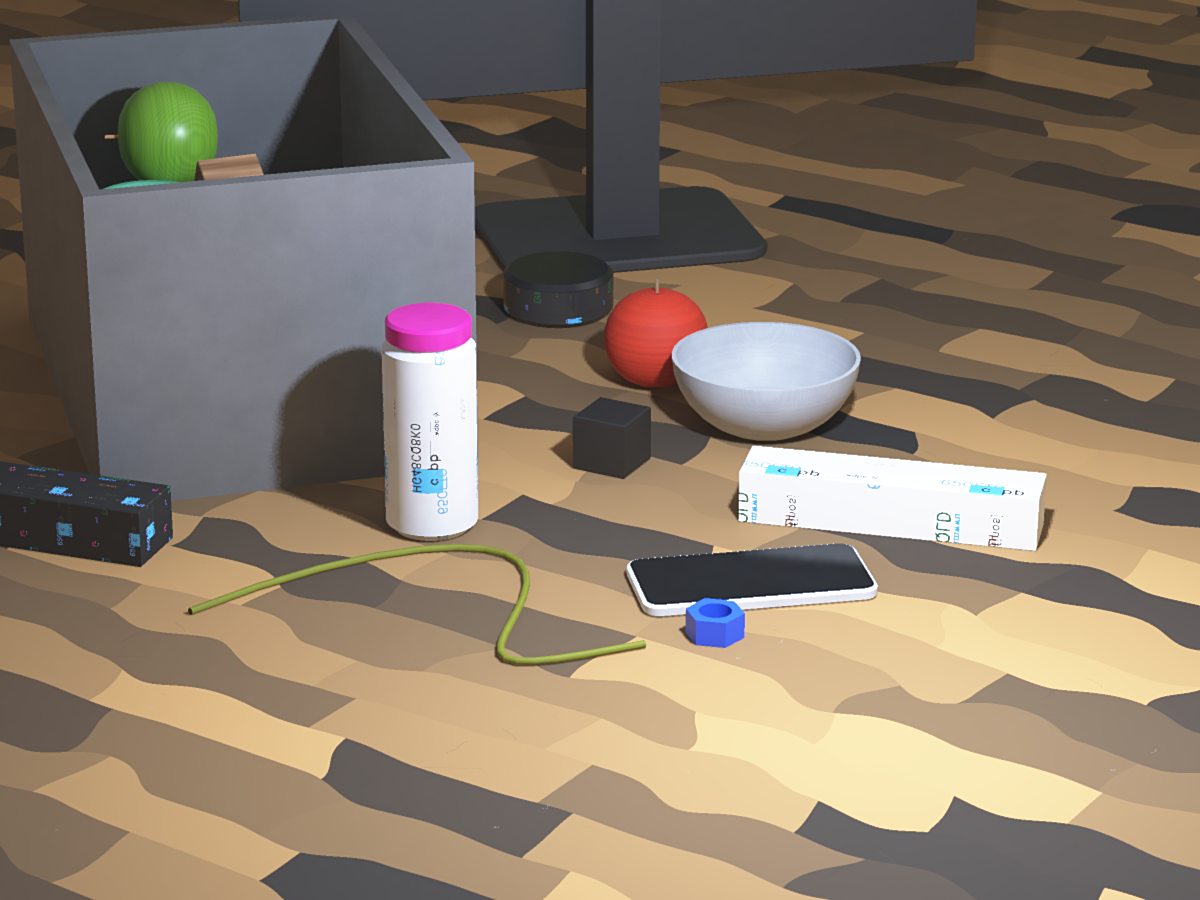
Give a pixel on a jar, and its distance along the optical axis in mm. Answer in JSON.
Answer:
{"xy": [430, 421], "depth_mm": 2134}

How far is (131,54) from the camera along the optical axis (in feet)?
8.161

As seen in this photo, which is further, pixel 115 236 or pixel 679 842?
pixel 115 236

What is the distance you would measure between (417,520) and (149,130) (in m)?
0.434

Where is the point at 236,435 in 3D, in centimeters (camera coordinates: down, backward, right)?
(-1.0, -222.8, -24.5)

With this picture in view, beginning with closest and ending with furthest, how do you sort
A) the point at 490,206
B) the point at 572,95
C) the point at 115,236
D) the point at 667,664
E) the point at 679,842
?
the point at 679,842
the point at 667,664
the point at 115,236
the point at 490,206
the point at 572,95

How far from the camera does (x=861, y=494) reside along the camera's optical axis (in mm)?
2173

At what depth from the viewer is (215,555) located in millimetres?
2152

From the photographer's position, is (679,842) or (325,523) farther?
(325,523)

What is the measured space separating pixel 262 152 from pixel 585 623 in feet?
2.106

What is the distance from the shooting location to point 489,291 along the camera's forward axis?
260.7cm

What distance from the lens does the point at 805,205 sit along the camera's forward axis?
2.800 m

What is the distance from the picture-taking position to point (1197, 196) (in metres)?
2.823

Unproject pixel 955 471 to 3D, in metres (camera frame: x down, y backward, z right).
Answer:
(0.014, -2.186, 0.235)

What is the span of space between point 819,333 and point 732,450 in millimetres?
126

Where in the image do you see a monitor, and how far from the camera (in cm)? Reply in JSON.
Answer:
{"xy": [627, 94], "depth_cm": 264.7}

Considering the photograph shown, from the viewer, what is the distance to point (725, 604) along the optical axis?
2.047 m

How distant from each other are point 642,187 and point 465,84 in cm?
16.8

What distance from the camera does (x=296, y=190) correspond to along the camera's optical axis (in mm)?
2174
